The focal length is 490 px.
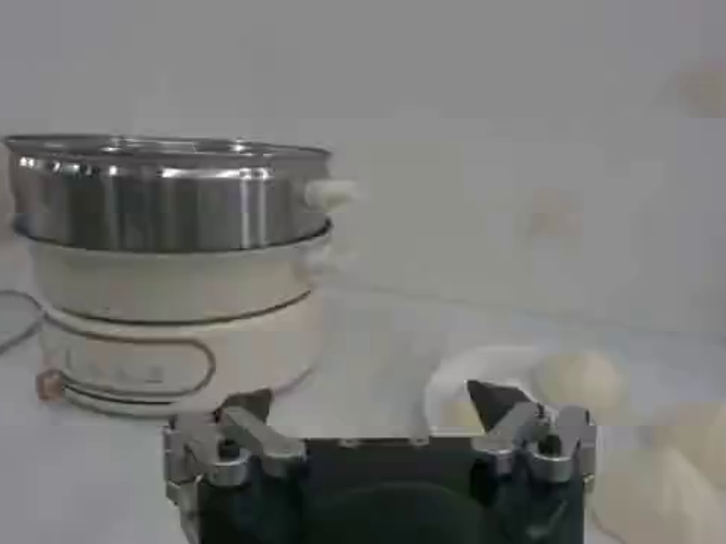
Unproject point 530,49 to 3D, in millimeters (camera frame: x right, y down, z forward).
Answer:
(209, -279, 622)

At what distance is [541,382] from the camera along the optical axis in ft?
1.65

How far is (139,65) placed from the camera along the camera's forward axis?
772 millimetres

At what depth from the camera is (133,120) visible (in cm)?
79.6

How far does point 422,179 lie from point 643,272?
32.2 cm

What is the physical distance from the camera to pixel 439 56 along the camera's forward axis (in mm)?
653

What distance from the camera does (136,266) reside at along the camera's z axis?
14.07 inches

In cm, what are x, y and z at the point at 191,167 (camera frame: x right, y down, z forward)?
(-12.4, -7.5, 35.2)

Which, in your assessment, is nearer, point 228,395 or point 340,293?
point 228,395

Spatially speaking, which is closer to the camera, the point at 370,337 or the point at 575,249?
the point at 370,337

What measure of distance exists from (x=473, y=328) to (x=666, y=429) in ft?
0.83

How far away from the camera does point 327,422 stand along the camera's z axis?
42.9cm

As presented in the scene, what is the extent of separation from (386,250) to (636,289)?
34.7cm

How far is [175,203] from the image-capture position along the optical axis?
1.157 ft

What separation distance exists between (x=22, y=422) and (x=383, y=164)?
524 mm

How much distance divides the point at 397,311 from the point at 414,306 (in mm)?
35

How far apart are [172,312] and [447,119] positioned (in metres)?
0.46

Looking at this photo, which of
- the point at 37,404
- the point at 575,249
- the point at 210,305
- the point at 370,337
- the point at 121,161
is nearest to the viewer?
the point at 121,161

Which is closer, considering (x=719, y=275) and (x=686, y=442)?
(x=686, y=442)

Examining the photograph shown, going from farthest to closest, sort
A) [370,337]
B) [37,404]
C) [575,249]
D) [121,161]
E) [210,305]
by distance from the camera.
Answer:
[575,249], [370,337], [37,404], [210,305], [121,161]

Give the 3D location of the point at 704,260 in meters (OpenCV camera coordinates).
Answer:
(0.439, -0.014, 0.635)

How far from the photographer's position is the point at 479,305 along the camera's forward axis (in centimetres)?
72.7

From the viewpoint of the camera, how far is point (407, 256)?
0.73 meters
